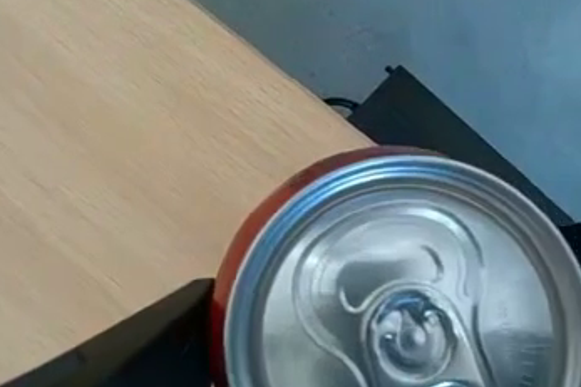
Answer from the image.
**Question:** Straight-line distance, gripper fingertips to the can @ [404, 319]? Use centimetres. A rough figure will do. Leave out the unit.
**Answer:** 3

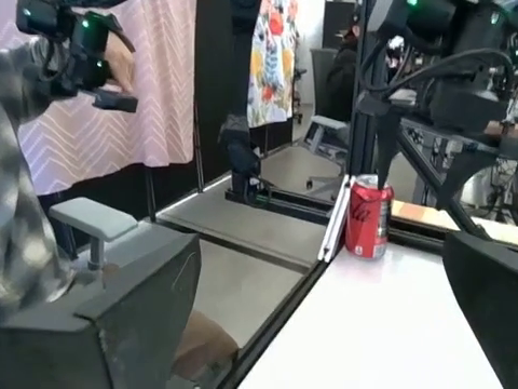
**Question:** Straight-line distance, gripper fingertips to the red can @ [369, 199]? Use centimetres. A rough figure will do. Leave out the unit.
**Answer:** 41

